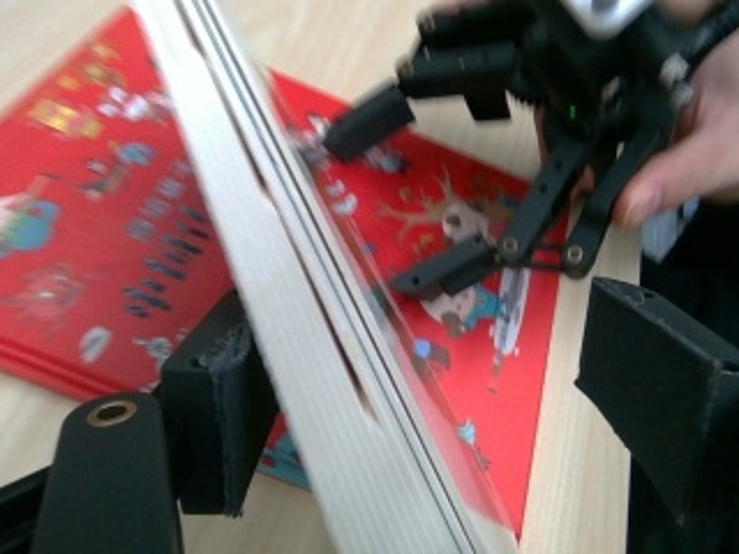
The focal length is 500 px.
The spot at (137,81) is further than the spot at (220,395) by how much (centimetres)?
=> 16 centimeters
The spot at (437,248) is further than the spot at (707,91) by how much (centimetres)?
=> 5 centimeters
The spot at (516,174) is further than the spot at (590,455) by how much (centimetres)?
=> 7 centimeters
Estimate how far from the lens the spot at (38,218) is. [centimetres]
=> 19 centimeters
